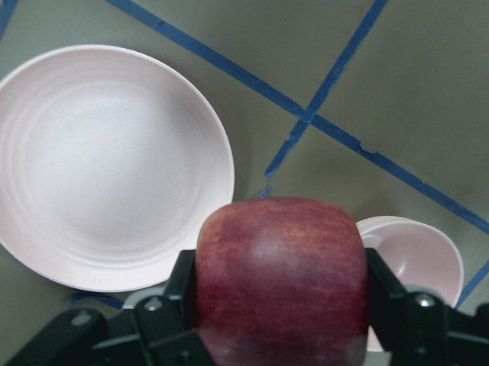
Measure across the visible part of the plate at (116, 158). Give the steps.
Real span ~ 19.3 cm
Edge pixels: (117, 47), (117, 290)
Span in the image = 290 - 47 = 243 px
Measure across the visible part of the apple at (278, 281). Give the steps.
Real span ~ 6.5 cm
Edge pixels: (196, 281), (367, 281)
Span in the image = 367 - 196 = 171 px
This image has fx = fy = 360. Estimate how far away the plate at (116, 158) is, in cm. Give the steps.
Depth = focal length * real span / span in the image = 360 * 19.3 / 243 = 28.6 cm
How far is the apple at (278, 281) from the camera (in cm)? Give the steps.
Depth = focal length * real span / span in the image = 360 * 6.5 / 171 = 13.7 cm
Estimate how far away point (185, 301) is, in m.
0.12
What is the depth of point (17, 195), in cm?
28.8
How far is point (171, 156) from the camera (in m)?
0.30
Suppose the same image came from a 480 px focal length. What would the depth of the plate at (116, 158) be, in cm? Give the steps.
Depth = focal length * real span / span in the image = 480 * 19.3 / 243 = 38.1 cm
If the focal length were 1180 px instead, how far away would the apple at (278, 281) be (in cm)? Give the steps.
Depth = focal length * real span / span in the image = 1180 * 6.5 / 171 = 44.9 cm
